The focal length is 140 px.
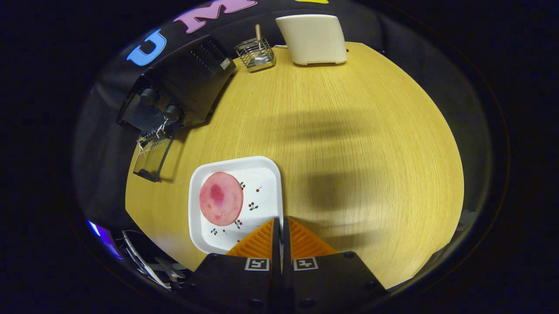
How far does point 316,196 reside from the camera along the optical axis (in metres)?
0.161

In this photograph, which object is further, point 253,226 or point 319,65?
point 319,65

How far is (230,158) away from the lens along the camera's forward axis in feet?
0.709

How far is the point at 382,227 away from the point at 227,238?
0.207 m

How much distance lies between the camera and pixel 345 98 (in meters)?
0.195

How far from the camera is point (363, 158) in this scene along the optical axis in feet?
0.520

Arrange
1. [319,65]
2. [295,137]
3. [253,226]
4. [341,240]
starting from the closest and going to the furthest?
1. [341,240]
2. [253,226]
3. [295,137]
4. [319,65]

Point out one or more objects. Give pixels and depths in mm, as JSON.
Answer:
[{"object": "white plate", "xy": [262, 175], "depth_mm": 190}, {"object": "toaster oven", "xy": [183, 87], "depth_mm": 178}, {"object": "wooden table", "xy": [349, 152], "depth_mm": 166}]

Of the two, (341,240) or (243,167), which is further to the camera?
(243,167)

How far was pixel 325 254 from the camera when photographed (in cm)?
7.8

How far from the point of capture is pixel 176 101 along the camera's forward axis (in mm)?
180

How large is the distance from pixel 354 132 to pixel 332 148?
0.042m

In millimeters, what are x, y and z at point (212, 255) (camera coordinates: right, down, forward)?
(-46, 68, 64)

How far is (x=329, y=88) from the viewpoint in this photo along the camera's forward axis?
211 millimetres

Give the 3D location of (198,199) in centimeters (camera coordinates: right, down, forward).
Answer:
(-14.1, 7.0, 19.9)

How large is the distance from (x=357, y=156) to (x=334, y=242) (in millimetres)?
123

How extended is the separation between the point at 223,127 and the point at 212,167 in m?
0.094

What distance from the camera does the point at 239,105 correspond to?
0.258 meters
